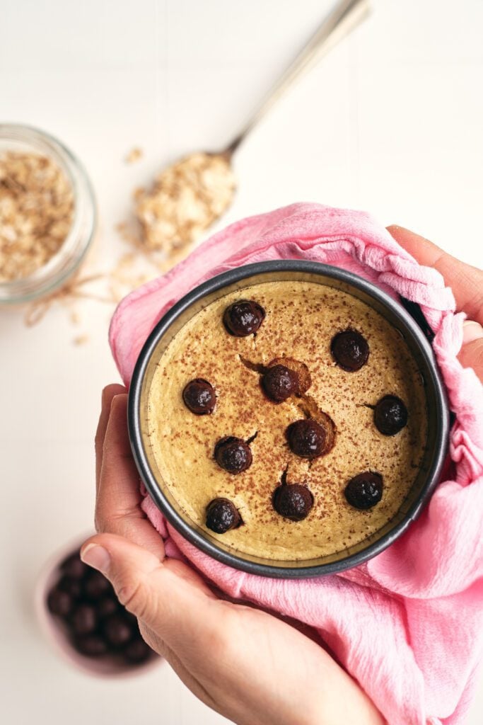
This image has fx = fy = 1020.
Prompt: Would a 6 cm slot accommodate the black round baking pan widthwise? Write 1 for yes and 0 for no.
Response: 0

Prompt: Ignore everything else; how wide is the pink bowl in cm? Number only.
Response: 6.7

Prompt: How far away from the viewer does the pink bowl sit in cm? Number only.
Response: 55.6

